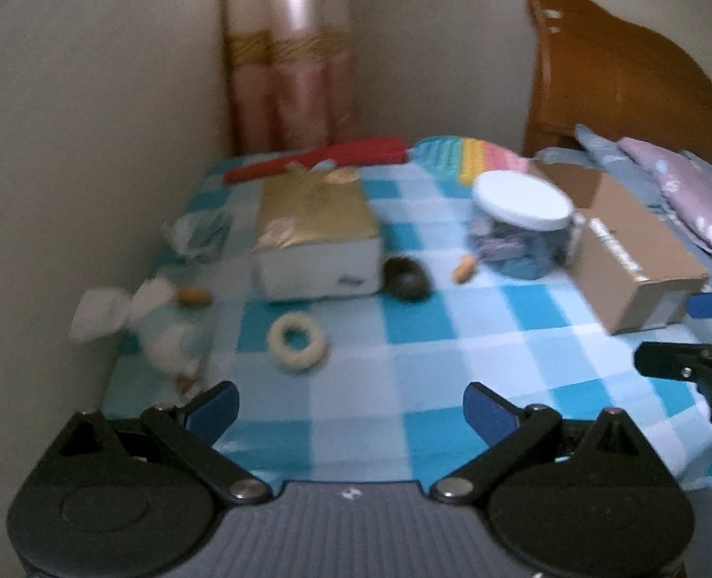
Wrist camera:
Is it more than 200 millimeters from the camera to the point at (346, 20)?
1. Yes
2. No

1

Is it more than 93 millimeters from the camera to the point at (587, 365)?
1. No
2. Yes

2

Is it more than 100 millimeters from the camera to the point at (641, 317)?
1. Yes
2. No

1

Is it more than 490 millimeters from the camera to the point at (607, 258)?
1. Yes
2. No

2

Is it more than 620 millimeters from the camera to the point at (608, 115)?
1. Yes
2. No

1

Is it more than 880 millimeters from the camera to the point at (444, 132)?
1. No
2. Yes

2

